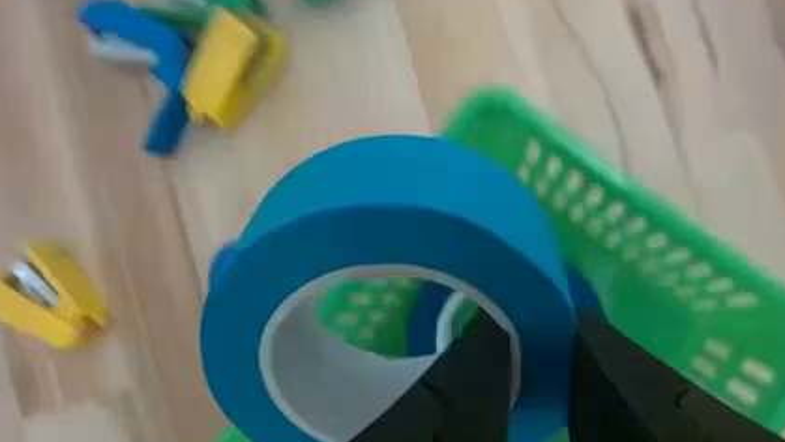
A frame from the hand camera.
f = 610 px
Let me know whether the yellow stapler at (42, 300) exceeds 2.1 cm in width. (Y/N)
Y

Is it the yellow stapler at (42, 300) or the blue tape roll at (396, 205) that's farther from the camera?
the yellow stapler

